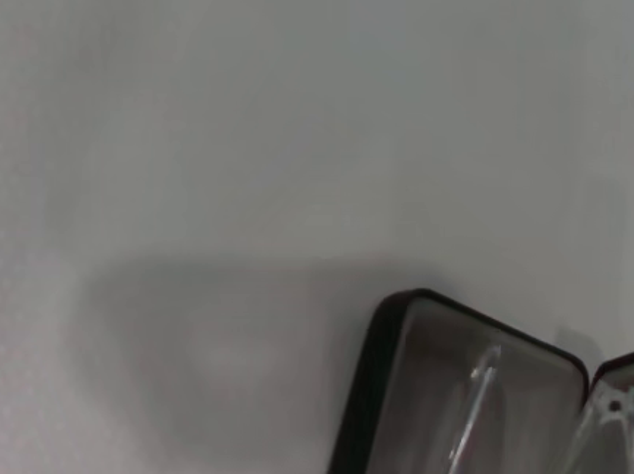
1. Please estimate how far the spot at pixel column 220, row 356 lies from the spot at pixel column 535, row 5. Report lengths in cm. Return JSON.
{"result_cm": 16.3}
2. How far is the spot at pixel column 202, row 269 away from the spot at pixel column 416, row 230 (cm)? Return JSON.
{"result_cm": 7.0}
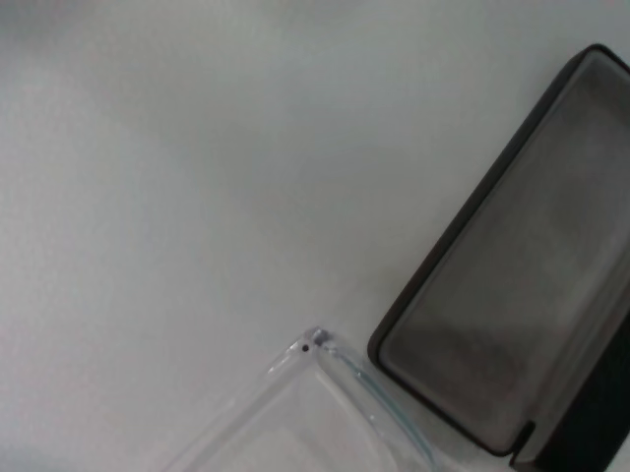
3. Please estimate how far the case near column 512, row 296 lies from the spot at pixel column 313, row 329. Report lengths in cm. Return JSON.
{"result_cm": 8.7}
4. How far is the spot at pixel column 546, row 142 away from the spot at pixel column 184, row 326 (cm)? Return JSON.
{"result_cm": 17.5}
